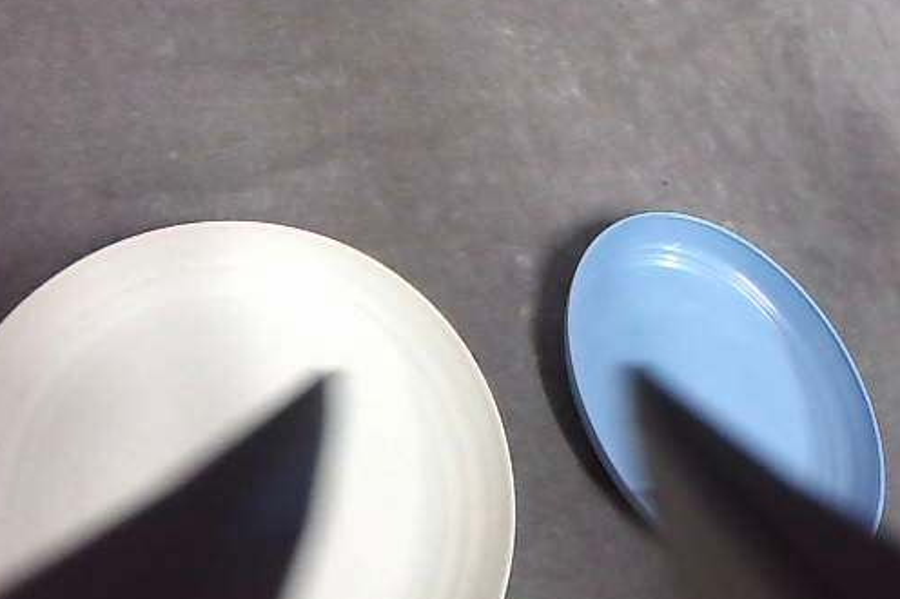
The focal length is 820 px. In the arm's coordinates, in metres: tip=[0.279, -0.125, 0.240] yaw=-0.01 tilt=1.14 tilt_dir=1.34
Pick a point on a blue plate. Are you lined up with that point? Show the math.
Blue plate: at (724, 362)
Spot straight below the gripper: below the image
Offset right in the image ~ 0.246 m
Offset up in the image ~ 0.177 m
Image right, in the arm's axes = (cos(yaw), sin(yaw)) = (cos(-0.01), sin(-0.01)) = (1.000, -0.010)
Image up, in the arm's axes = (-sin(yaw), cos(yaw)) = (0.010, 1.000)
Move = offset right * image right + offset up * image up = 0.246 * (1.000, -0.010) + 0.177 * (0.010, 1.000) = (0.248, 0.175) m
Goal = tip + move = (0.279, -0.125) + (0.248, 0.175) = (0.527, 0.050) m
Distance to move = sqrt(0.248**2 + 0.175**2) = 0.304 m
Lined up (within 0.02 m)? 0.304 >= 0.02, so no
